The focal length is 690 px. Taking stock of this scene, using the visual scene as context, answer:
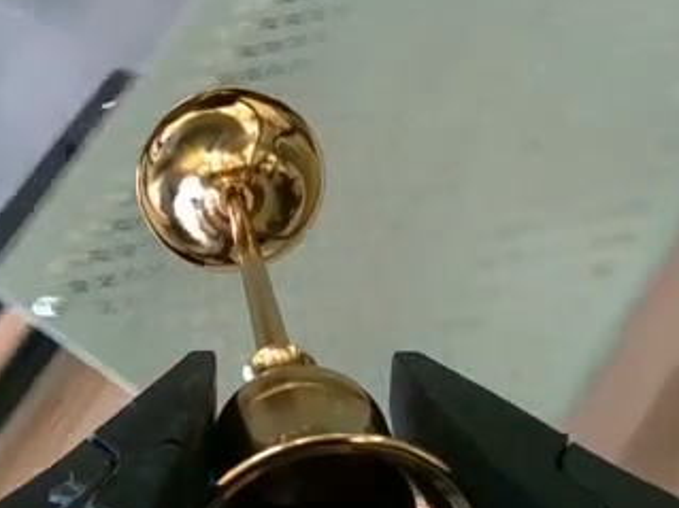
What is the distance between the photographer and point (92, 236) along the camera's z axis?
11.09 inches

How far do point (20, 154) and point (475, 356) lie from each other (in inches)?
50.56

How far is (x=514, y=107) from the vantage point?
308mm

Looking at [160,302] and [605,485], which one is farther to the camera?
[160,302]

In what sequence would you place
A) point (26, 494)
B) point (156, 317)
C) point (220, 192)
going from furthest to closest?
point (156, 317) → point (220, 192) → point (26, 494)

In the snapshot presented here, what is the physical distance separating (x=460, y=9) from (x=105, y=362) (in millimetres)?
216

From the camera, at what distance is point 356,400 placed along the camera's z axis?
8.6 cm

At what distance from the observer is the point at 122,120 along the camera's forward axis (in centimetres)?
29.2

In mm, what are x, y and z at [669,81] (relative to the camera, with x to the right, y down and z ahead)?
(138, -73, 316)

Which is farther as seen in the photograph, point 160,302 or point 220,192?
point 160,302

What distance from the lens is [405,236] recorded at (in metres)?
0.294

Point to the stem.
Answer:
[260, 305]

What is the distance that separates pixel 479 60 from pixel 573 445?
25.8 centimetres

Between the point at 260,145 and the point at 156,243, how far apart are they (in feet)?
0.262

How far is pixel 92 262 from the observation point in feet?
0.918

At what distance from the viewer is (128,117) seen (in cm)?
29.2

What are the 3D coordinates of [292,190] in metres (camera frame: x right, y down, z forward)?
(-0.017, -0.022, 0.242)

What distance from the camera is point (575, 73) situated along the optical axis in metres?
0.313
